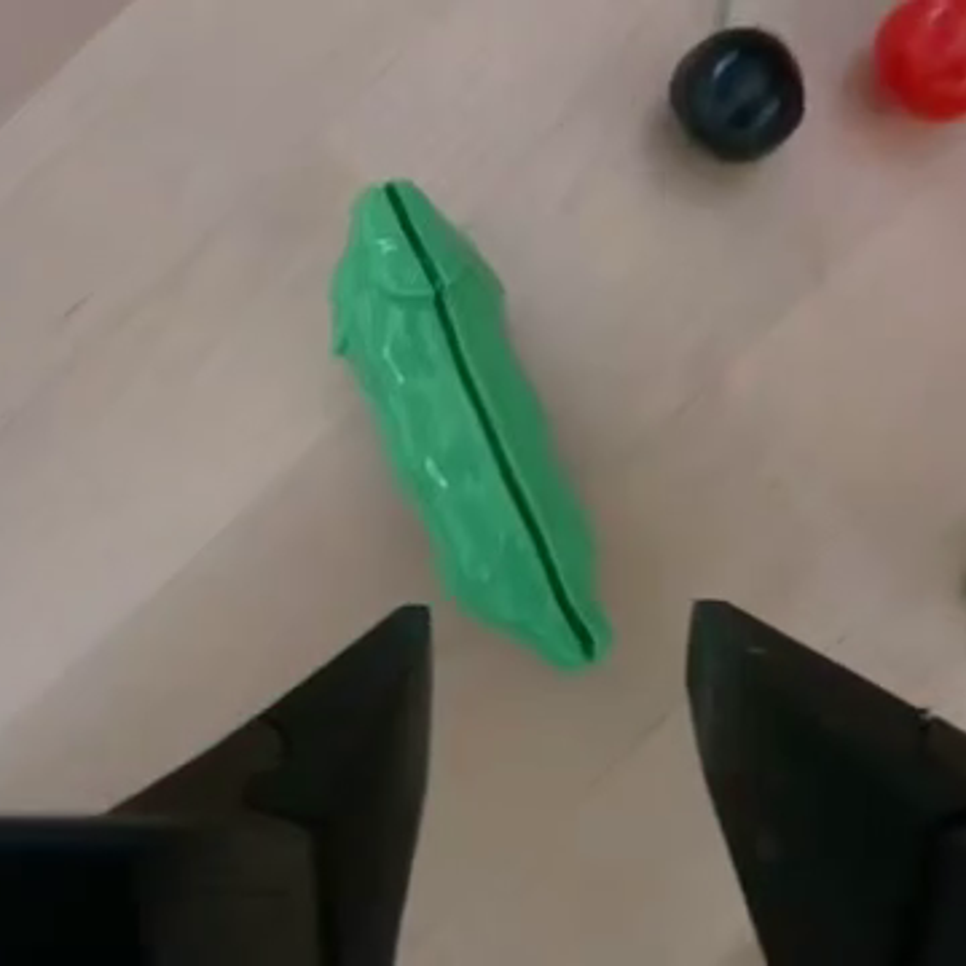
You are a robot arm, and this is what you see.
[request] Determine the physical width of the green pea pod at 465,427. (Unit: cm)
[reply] Close to 2.9 cm.
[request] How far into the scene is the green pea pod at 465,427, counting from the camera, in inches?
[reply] Roughly 6.0 in from the viewpoint.
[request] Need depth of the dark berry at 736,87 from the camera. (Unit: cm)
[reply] Maybe 15.9 cm.
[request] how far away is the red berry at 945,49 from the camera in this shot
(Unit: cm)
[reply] Approximately 16.0 cm.
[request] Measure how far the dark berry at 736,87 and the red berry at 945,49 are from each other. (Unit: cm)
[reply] 4.0 cm or so.
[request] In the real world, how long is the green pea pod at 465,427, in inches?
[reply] About 3.7 in.
